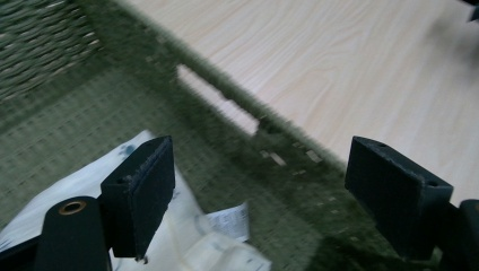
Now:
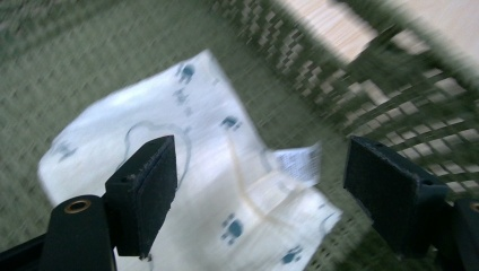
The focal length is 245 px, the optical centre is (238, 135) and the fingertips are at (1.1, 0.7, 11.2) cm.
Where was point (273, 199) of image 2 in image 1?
[210, 259]
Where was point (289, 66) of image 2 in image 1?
[216, 136]
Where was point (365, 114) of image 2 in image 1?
[277, 174]
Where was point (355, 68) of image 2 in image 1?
[256, 142]
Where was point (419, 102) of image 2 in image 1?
[302, 165]
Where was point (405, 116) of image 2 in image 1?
[300, 175]
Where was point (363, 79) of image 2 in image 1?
[265, 149]
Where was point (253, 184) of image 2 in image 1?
[190, 249]
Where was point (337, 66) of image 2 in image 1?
[245, 139]
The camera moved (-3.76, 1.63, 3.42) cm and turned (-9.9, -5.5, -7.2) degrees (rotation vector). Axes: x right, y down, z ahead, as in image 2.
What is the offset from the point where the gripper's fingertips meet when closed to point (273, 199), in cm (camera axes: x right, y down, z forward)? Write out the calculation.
In image 1: (210, 259)
Lens distortion: small
Corrected for the turn = (210, 259) rotated by (9.9, 5.5, 7.2) degrees = (223, 206)
Disparity in x = 223 - 273 = -50 px
Pixels from centre = 223 - 238 = -15 px
Depth = (focal length × move right - pixels from centre × move ahead) / disparity = (245 × (-3.76) - (-15) × 3.42) / (-50) = (-921.2 - (-51.3)) / (-50) = -869.9 / (-50) = 17.4 cm
Right of the camera = (x - centre x) × depth / focal length = (273 - 238) × 17.4 / 245 = 2.5 cm
Down from the camera = (y - centre y) × depth / focal length = (199 - 135) × 17.4 / 245 = 4.5 cm
From the fingertips = (right, down, depth) - fingertips = (2.5, 4.5, 17.4) - (1.1, 0.7, 11.2) = (1.4, 3.8, 6.2) cm
Is that point where the fingertips would close? no
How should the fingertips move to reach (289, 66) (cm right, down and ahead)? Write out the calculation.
In image 1: (216, 136)
Lens distortion: small
Corrected for the turn = (216, 136) rotated by (9.9, 5.5, 7.2) degrees = (242, 92)
Disparity in x = 242 - 289 = -47 px
Pixels from centre = 242 - 238 = 4 px
Depth = (focal length × move right - pixels from centre × move ahead) / disparity = (245 × (-3.76) - 4 × 3.42) / (-47) = (-921.2 - 13.68) / (-47) = -934.88 / (-47) = 19.9 cm
Right of the camera = (x - centre x) × depth / focal length = (289 - 238) × 19.9 / 245 = 4.1 cm
Down from the camera = (y - centre y) × depth / focal length = (66 - 135) × 19.9 / 245 = -5.6 cm
From the fingertips = (right, down, depth) - fingertips = (4.1, -5.6, 19.9) - (1.1, 0.7, 11.2) = (3.0, -6.3, 8.7) cm
Is that point where the fingertips would close? no
